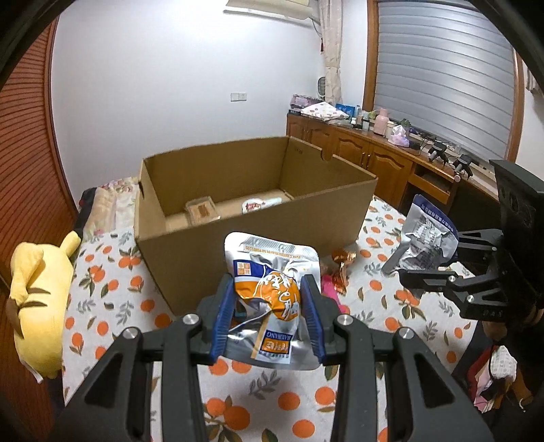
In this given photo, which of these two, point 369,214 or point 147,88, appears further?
point 147,88

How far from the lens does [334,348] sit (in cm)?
6.7

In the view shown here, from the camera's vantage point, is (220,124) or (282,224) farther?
(220,124)

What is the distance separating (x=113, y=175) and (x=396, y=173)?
8.112ft

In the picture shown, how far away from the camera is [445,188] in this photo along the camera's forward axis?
0.955 metres

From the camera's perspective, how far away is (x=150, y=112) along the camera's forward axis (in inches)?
58.31

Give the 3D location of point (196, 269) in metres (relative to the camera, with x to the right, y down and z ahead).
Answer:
(-0.070, 0.042, 0.188)

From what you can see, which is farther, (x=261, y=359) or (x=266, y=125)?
(x=266, y=125)

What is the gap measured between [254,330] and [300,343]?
0.091 feet

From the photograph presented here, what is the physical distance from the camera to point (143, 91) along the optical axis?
4.384ft

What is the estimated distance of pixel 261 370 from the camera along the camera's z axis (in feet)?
0.571

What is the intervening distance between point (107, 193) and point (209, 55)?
62.02 inches

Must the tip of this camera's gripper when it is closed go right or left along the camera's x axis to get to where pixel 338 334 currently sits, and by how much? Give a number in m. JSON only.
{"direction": "right", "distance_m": 0.028}

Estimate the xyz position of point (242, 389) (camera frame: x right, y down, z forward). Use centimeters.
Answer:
(-2.7, 15.9, 15.6)

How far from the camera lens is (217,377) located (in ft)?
0.535

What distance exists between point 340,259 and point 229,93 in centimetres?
206.8

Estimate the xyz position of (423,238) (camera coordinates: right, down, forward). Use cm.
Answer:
(13.9, 1.1, 15.2)

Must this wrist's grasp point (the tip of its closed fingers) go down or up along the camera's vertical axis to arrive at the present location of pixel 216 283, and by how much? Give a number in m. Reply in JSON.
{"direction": "down", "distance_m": 0.028}

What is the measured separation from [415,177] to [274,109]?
5.428ft

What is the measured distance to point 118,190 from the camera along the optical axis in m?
0.962

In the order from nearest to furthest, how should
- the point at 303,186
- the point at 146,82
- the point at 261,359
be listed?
the point at 261,359
the point at 303,186
the point at 146,82

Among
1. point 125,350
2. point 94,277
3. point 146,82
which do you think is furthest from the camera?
point 146,82

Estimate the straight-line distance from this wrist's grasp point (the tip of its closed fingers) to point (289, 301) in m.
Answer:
0.023

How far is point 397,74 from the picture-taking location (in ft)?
4.075

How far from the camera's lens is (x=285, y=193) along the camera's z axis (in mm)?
462

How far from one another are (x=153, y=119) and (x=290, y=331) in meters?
2.089

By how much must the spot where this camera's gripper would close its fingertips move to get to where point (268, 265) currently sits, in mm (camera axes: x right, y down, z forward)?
(-1, -11, -8)
